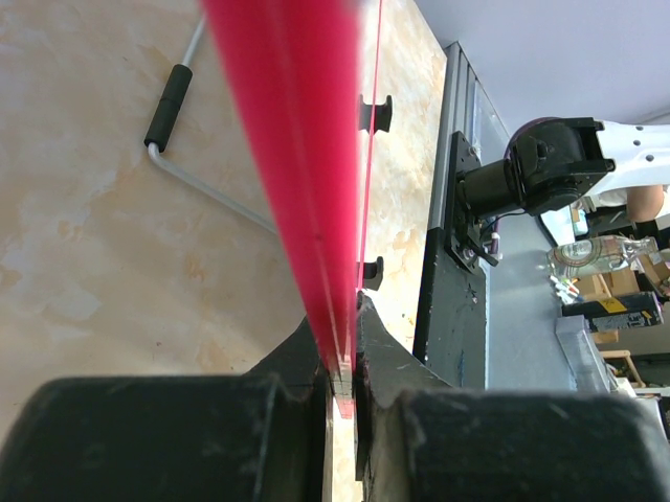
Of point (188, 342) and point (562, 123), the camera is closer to point (188, 342).
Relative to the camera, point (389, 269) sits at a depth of 353 millimetres.
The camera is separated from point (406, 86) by 473 millimetres.
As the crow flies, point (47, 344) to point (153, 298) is 45 millimetres.
